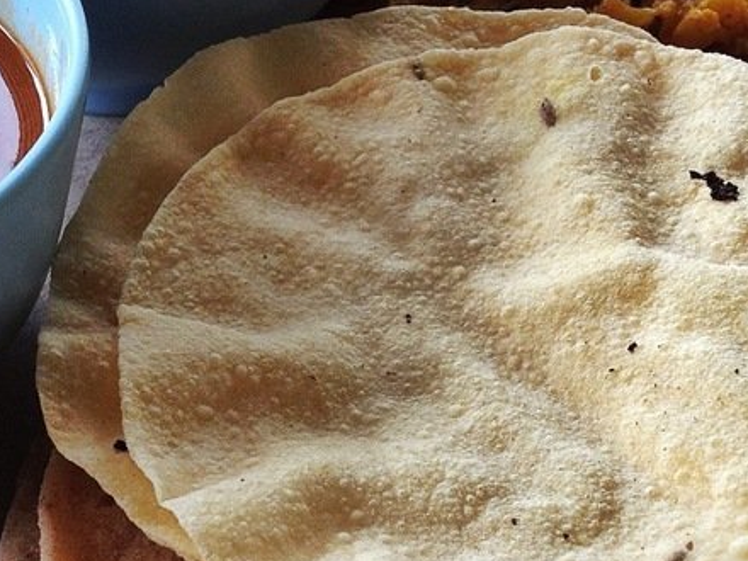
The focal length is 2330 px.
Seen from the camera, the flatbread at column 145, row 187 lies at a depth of 35 cm.
